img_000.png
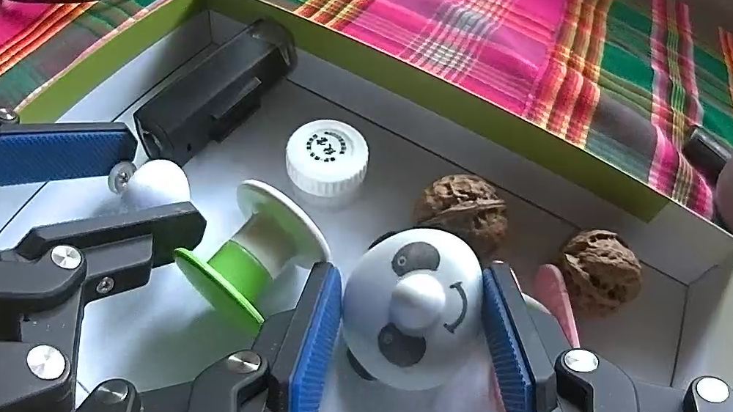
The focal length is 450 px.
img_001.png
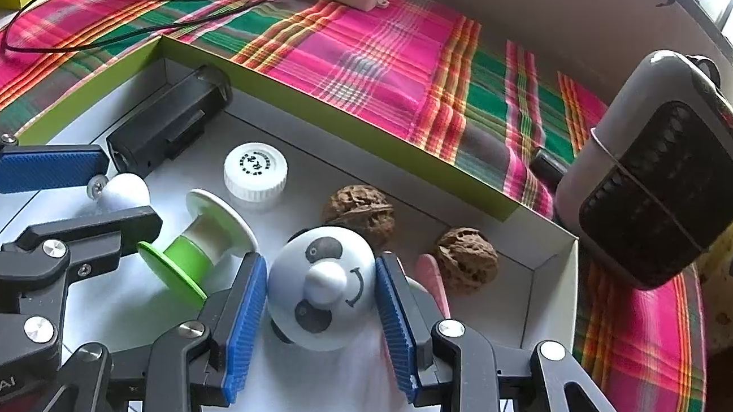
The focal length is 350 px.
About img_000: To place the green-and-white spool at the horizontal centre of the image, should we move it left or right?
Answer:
Right
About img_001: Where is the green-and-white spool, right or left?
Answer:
Left
